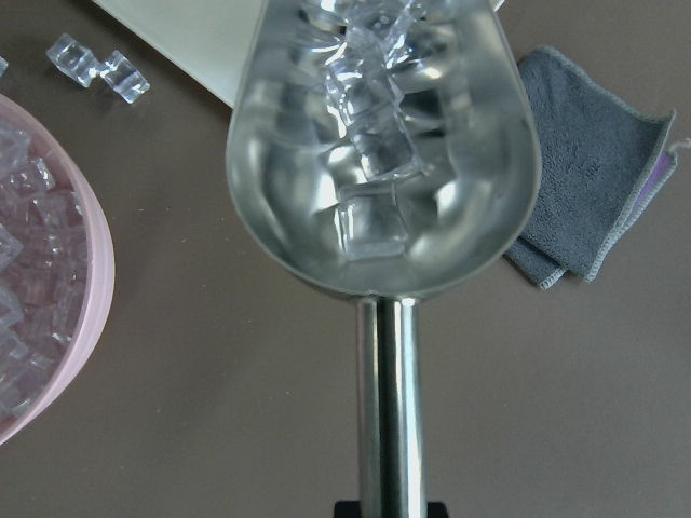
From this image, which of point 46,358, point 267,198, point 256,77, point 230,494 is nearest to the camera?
point 267,198

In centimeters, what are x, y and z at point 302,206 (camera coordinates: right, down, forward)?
(-1.4, -1.6, 15.6)

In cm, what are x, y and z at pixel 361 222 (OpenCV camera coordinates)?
(0.4, -1.0, 14.7)

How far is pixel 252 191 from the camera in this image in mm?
155

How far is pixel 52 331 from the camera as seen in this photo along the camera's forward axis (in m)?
0.265

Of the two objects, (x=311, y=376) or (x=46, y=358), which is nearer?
(x=46, y=358)

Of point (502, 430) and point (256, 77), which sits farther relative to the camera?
point (502, 430)

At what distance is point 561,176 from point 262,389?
24.5 cm

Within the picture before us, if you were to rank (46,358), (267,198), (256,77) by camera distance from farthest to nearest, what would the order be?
(46,358), (256,77), (267,198)

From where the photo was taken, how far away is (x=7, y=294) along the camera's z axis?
0.894ft

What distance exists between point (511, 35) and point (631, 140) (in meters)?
0.112

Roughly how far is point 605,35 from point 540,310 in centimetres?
20.5

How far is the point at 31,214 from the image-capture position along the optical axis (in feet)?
0.942

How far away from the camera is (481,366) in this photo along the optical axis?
0.330 meters

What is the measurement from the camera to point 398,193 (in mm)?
152

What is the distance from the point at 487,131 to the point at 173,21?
269mm

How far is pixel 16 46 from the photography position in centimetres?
34.5

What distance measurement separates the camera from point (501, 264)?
1.107ft

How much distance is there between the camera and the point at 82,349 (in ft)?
0.807

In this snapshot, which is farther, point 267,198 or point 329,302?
point 329,302

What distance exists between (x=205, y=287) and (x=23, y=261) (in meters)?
0.104

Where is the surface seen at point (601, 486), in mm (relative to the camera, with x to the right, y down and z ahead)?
(166, 149, 324)

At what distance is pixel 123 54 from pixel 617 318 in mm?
383
